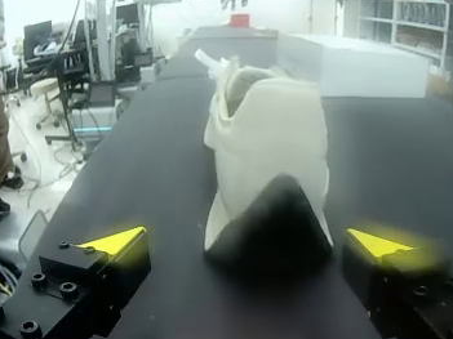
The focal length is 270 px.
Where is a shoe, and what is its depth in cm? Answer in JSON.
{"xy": [265, 132], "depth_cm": 14.0}
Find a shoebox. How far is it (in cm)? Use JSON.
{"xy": [349, 67], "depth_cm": 50.8}
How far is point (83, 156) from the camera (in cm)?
173.8
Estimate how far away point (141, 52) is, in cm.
337.0
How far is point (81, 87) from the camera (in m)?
2.125
